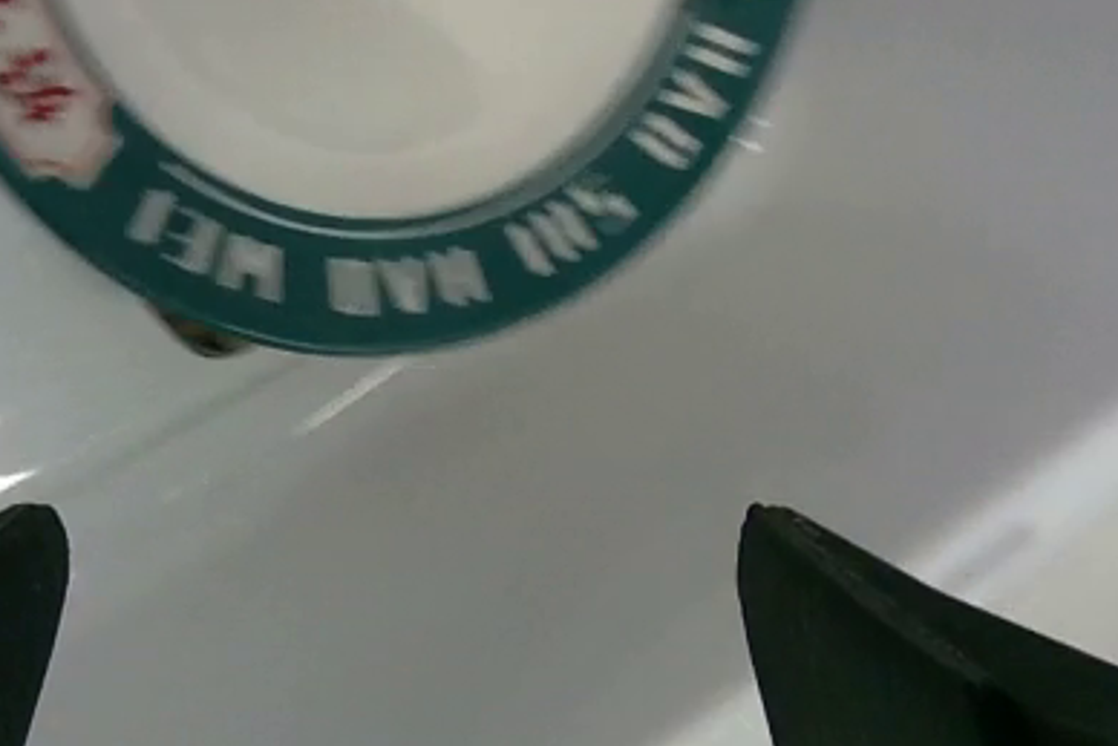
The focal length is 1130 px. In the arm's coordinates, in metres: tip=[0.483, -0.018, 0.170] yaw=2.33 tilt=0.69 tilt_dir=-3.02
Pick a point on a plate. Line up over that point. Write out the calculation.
Plate: pixel (355, 12)
Spot straight below the gripper: (203, 336)
Offset right in the image ≈ 0.052 m
Offset up in the image ≈ 0.062 m
Image right, in the arm's axes = (cos(yaw), sin(yaw)) = (cos(2.33), sin(2.33)) = (-0.688, 0.725)
Image up, in the arm's axes = (-sin(yaw), cos(yaw)) = (-0.725, -0.688)
Move = offset right × image right + offset up × image up = 0.052 × (-0.688, 0.725) + 0.062 × (-0.725, -0.688) = (-0.081, -0.005) m
Goal = tip + move = (0.483, -0.018) + (-0.081, -0.005) = (0.402, -0.023) m
Length of the move = √((-0.081)² + (-0.005)²) = 0.081 m
Lined up before the move (within 0.02 m)? 0.081 ≥ 0.02, so no
